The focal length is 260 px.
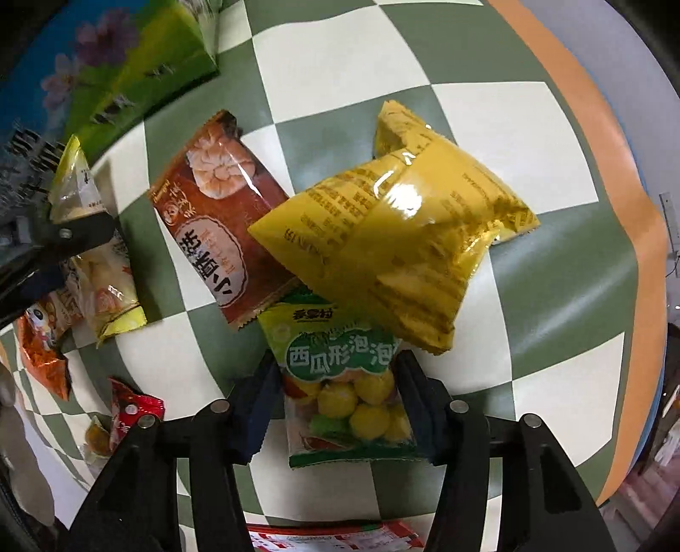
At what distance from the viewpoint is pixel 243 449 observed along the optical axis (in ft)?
0.210

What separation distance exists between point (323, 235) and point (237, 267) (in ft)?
0.144

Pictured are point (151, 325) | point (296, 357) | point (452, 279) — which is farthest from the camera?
point (151, 325)

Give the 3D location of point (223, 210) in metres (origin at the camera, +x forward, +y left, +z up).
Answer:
(0.097, 0.046, 0.031)

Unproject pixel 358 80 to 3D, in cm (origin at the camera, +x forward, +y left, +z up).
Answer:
(9.4, -1.0, 9.5)

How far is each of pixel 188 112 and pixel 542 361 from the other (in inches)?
8.59

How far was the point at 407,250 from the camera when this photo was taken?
74 mm

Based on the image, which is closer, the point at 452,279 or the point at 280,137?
the point at 452,279

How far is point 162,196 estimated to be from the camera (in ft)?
0.308

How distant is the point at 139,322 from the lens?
115 mm

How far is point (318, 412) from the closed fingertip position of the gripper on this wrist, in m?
0.037

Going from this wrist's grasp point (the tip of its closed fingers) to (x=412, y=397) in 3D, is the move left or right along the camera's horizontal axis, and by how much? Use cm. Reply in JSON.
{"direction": "right", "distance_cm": 2.5}

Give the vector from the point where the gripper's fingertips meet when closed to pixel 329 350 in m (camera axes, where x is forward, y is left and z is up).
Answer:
(-0.033, 0.004, 0.013)

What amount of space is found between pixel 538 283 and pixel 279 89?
0.484 feet

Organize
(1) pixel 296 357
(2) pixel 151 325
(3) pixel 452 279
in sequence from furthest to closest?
1. (2) pixel 151 325
2. (1) pixel 296 357
3. (3) pixel 452 279

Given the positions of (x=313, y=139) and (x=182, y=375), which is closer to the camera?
(x=313, y=139)

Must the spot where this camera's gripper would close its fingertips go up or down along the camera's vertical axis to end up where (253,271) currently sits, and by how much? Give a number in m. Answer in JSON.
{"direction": "up", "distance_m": 0.043}

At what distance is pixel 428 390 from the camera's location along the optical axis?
82mm

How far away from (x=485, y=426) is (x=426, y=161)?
0.082 m

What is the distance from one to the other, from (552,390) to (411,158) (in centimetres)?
12.0

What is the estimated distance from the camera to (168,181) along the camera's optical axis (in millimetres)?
93

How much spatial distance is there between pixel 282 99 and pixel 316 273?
0.290ft

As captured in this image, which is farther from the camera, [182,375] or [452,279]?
[182,375]

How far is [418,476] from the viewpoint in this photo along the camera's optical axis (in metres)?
0.105

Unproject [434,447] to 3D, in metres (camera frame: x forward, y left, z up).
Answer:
(0.063, -0.028, -0.047)

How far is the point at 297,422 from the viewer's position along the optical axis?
0.312ft

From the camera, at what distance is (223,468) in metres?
0.050
